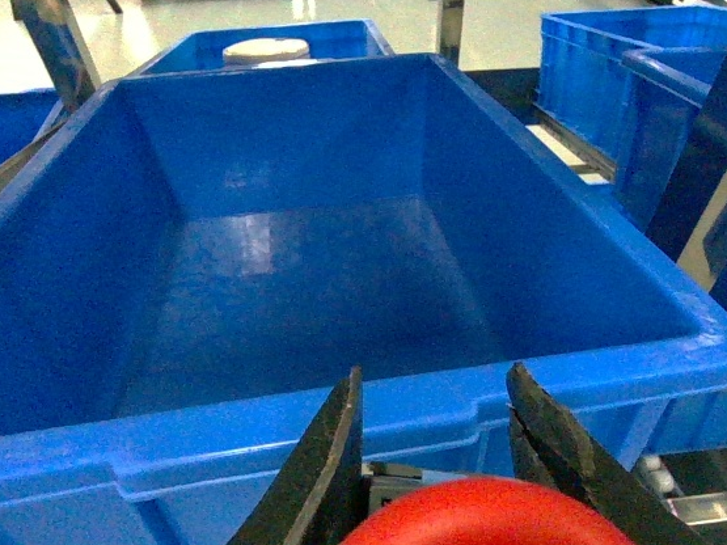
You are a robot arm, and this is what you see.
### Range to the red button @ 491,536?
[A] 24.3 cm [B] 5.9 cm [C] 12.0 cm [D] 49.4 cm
B

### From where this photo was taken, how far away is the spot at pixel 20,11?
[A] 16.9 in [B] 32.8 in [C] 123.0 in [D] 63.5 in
B

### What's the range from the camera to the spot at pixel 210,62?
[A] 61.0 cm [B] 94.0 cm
B

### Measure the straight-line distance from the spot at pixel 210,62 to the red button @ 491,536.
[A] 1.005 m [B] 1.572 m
A

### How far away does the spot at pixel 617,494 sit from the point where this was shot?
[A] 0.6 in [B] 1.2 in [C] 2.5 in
C

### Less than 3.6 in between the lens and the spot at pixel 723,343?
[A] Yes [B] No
B

